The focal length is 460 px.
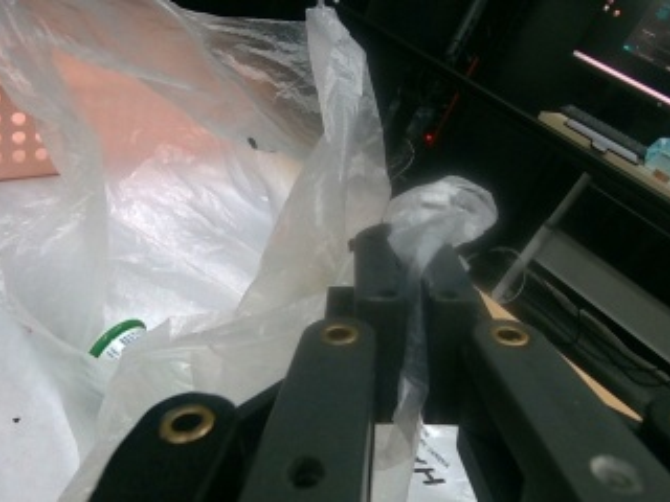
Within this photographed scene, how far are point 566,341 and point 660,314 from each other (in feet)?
1.214

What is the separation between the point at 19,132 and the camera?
13.54 inches

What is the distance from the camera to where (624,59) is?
1.291m

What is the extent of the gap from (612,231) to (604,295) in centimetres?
22.6

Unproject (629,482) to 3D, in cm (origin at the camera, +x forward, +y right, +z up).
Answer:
(4.6, 3.1, -2.4)

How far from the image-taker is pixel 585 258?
4.969ft

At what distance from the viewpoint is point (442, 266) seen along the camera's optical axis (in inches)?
3.52

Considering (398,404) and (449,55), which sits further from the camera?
(449,55)

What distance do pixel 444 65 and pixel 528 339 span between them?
3.845 feet

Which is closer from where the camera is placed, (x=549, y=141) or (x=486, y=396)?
(x=486, y=396)

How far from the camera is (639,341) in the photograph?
1474 millimetres

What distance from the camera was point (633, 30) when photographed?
1.263m

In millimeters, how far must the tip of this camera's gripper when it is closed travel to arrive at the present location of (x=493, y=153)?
1828

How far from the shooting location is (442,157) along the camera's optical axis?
2.048 metres

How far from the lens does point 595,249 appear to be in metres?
1.504

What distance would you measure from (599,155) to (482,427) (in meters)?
1.096

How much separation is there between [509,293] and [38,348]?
1.605m

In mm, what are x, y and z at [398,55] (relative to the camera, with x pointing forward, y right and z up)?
(1197, 171, 520)

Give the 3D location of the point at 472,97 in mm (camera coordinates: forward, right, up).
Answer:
(1084, 334, 374)

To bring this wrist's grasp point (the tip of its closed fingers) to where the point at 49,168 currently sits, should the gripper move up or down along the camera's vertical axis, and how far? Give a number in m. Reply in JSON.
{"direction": "up", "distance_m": 0.072}

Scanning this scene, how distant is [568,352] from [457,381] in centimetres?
182.4

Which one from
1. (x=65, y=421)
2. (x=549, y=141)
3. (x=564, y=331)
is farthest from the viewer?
(x=564, y=331)

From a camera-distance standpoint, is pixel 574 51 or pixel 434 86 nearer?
pixel 574 51

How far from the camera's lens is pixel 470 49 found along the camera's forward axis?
1.900m

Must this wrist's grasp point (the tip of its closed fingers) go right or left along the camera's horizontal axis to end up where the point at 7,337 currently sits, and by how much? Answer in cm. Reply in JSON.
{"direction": "left", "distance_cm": 19.6}

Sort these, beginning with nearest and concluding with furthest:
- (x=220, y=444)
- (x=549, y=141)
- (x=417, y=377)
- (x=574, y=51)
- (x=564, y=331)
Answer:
1. (x=220, y=444)
2. (x=417, y=377)
3. (x=549, y=141)
4. (x=574, y=51)
5. (x=564, y=331)

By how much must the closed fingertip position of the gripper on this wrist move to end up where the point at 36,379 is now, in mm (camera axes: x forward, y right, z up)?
(137, -172, -62)
